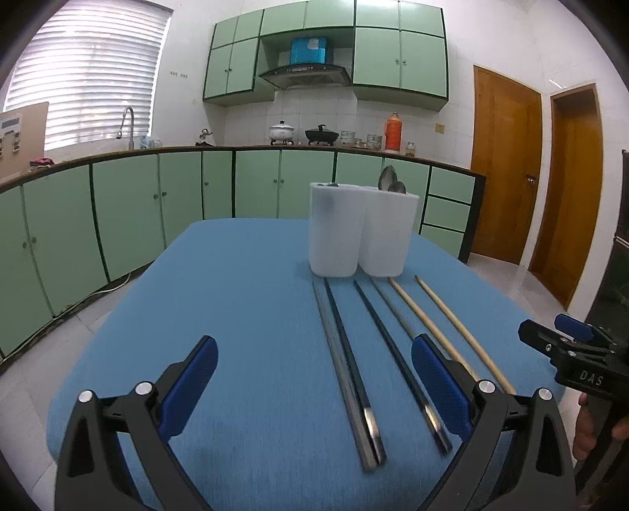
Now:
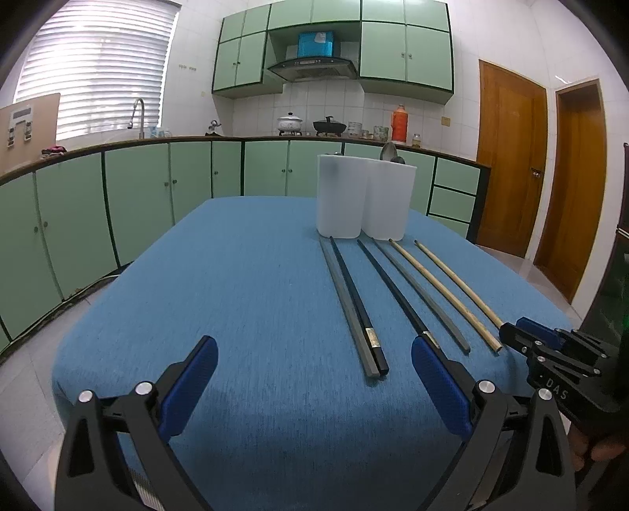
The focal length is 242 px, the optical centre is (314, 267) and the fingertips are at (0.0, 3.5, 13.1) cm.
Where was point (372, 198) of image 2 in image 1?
[370, 232]
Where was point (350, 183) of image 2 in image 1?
[346, 218]
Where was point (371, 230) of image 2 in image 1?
[368, 265]
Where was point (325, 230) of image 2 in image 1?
[319, 269]
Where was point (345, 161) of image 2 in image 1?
[341, 194]
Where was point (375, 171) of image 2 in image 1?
[374, 203]
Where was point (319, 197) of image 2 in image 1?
[312, 232]
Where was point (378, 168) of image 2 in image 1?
[378, 200]
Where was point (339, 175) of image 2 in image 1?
[335, 209]
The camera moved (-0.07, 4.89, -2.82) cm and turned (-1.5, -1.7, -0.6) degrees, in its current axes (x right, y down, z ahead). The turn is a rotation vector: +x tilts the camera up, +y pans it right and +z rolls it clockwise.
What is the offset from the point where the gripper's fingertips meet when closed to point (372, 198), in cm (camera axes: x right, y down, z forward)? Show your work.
In image 1: (370, 232)
Lens distortion: too large to triangulate
Estimated depth: about 34.1 cm
Right of the camera: about 8.6 cm
Down from the camera: about -10.3 cm
Offset = (right, down, depth) - fingertips = (8.6, -10.3, 34.1) - (0.0, 3.5, 13.1) = (8.6, -13.8, 21.0) cm
Between the fingers? no
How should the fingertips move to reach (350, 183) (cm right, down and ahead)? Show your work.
In image 1: (346, 218)
Lens distortion: too large to triangulate
Estimated depth: about 31.9 cm
Right of the camera: about 4.9 cm
Down from the camera: about -11.7 cm
Offset = (right, down, depth) - fingertips = (4.9, -11.7, 31.9) - (0.0, 3.5, 13.1) = (4.9, -15.2, 18.8) cm
Between the fingers? no
